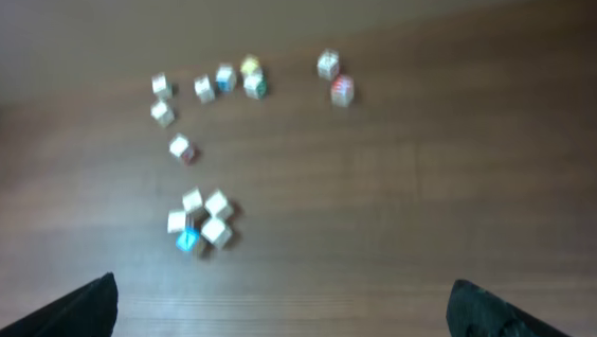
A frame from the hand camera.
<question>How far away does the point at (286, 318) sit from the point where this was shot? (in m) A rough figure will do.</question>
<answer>0.45</answer>
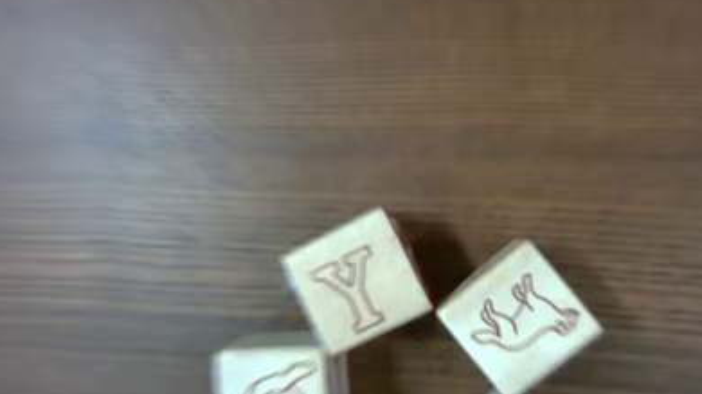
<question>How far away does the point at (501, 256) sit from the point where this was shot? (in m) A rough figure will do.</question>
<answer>0.15</answer>
